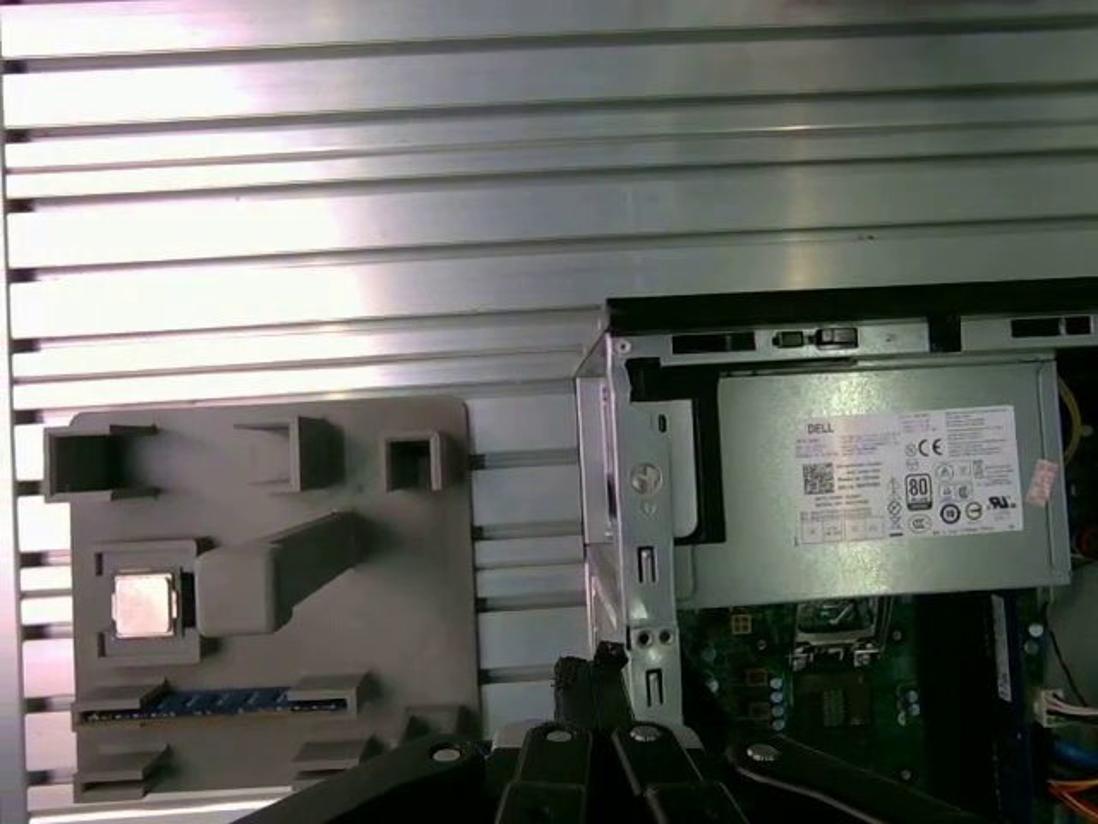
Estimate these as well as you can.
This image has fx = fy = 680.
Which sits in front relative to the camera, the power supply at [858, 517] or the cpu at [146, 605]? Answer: the power supply
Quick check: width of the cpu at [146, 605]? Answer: 3.3 centimeters
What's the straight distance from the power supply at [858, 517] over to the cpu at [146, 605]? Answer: 34.8 centimeters
